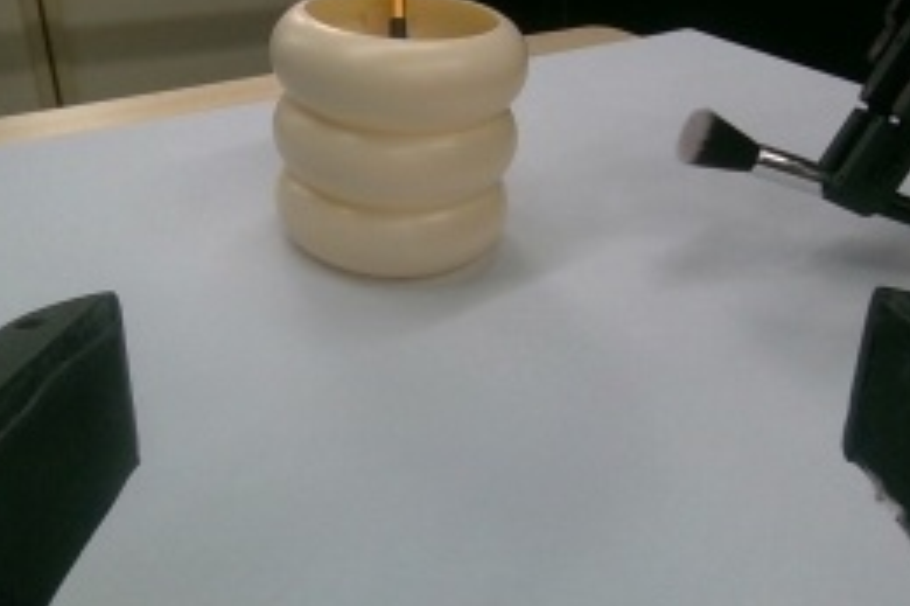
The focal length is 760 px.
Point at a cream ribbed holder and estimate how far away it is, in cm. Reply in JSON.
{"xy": [393, 124], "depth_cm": 27.5}
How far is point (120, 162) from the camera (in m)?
0.39
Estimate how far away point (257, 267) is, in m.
0.32
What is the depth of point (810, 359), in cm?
29.0
